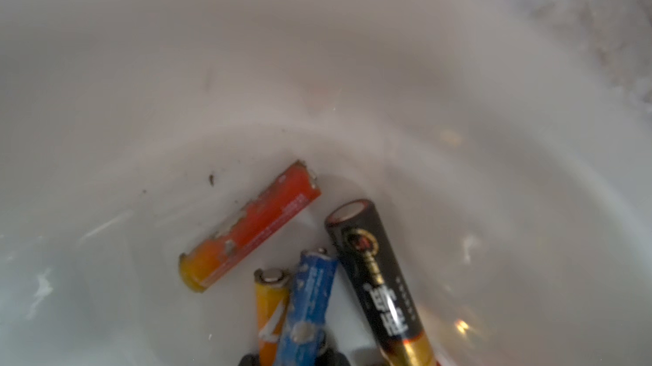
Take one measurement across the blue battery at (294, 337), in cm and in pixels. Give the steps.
True size ≈ 1.0 cm
Edge pixels: (281, 334), (319, 344)
Size in the image = √((319 − 281)² + (344 − 334)²) = 39 px
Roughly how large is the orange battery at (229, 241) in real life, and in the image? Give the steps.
True size ≈ 4.8 cm
Edge pixels: (182, 280), (312, 174)
Size in the image = √((312 − 182)² + (280 − 174)²) = 168 px
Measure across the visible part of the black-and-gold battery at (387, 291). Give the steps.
True size ≈ 1.3 cm
Edge pixels: (360, 303), (406, 284)
Size in the image = √((406 − 360)² + (303 − 284)²) = 50 px
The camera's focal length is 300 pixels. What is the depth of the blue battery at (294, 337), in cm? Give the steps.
Depth = focal length × true size / size in the image = 300 × 1.0 / 39 = 7.7 cm
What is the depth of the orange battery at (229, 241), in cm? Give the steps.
Depth = focal length × true size / size in the image = 300 × 4.8 / 168 = 8.6 cm
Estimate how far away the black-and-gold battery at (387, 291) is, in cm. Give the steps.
Depth = focal length × true size / size in the image = 300 × 1.3 / 50 = 7.8 cm
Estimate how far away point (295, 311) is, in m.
0.078
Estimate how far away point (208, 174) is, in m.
0.083
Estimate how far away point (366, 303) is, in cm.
8.0
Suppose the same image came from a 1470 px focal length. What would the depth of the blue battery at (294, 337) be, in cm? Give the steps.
Depth = focal length × true size / size in the image = 1470 × 1.0 / 39 = 37.7 cm
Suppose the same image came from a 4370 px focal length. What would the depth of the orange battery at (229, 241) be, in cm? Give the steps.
Depth = focal length × true size / size in the image = 4370 × 4.8 / 168 = 124.9 cm
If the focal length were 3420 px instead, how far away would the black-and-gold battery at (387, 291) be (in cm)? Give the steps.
Depth = focal length × true size / size in the image = 3420 × 1.3 / 50 = 88.9 cm
